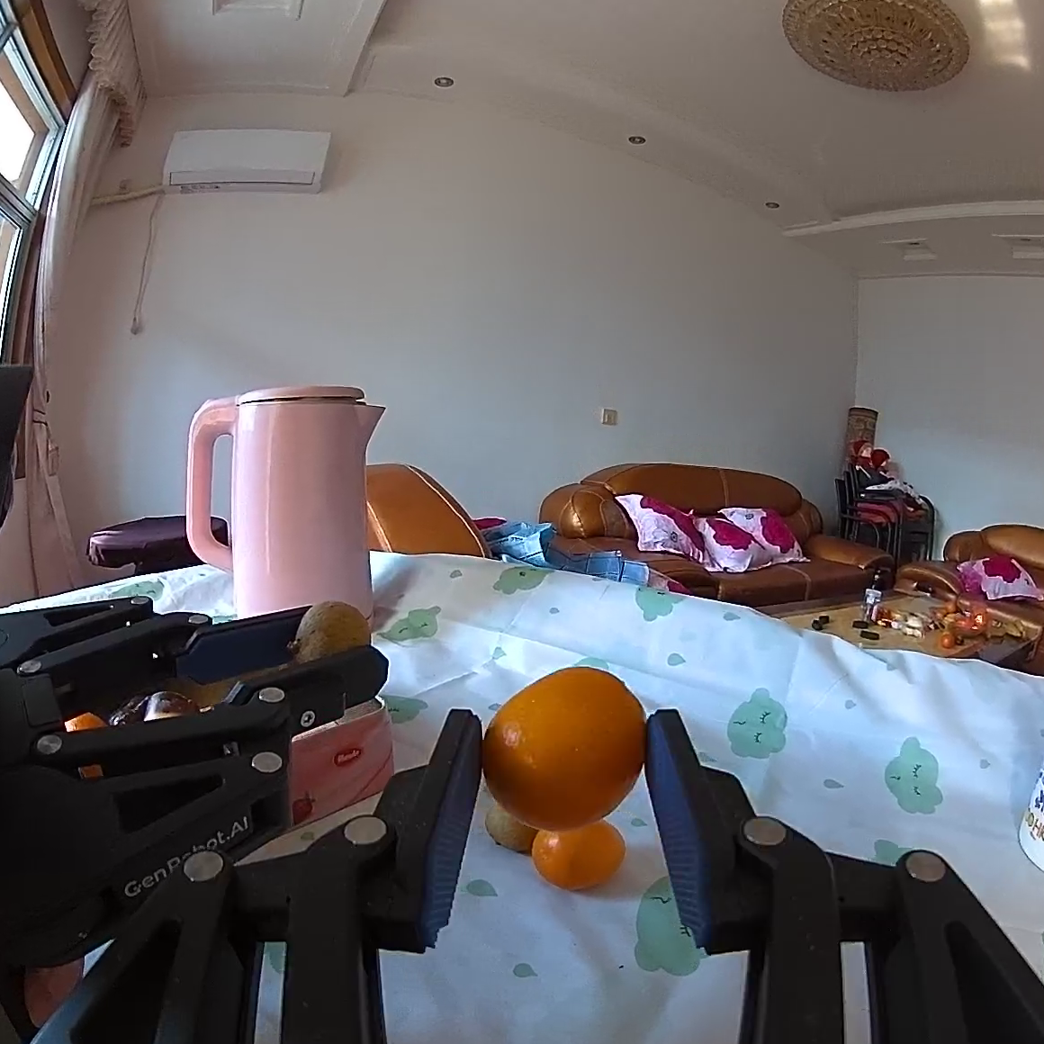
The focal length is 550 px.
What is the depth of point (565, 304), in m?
2.72
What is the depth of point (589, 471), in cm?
303.5
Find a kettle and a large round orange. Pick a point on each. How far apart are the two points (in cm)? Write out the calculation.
Kettle: pixel (300, 443), depth ≈ 41.4 cm
Large round orange: pixel (564, 743), depth ≈ 11.0 cm
Difference across the image ≈ 26.3 cm
Depth difference = 41.4 - 11.0 = 30.4 cm
Straight-line distance = √(difference across the image² + depth difference²) = √(26.3² + 30.4²) = 40.2 cm
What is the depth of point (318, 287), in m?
2.12
